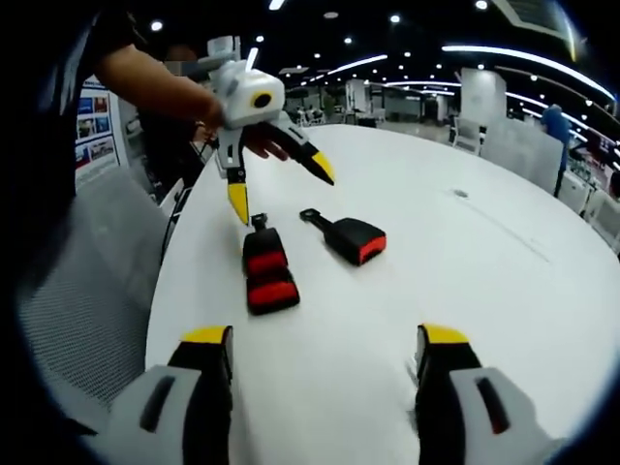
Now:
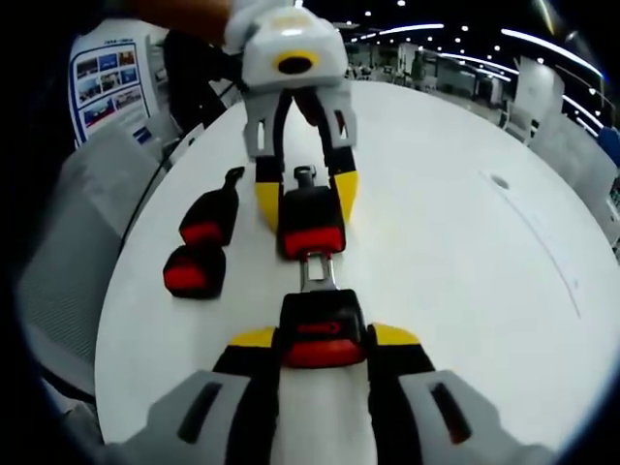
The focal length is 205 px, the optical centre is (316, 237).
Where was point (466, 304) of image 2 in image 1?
[456, 270]
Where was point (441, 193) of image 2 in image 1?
[417, 211]
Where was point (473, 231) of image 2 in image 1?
[445, 229]
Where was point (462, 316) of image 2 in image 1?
[456, 277]
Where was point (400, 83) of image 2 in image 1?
[351, 122]
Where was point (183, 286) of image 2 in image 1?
[266, 300]
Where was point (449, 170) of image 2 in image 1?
[417, 193]
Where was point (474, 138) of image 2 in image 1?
[430, 162]
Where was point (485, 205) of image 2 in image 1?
[450, 212]
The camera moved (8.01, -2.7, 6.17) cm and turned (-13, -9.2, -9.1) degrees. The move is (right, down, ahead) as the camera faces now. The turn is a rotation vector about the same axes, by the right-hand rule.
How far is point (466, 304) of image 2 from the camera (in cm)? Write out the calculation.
Same point in image 1: (456, 270)
Lens distortion: too large to triangulate
Depth: about 12.4 cm
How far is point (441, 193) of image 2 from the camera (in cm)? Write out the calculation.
Same point in image 1: (417, 211)
Lens distortion: too large to triangulate
Depth: about 21.6 cm
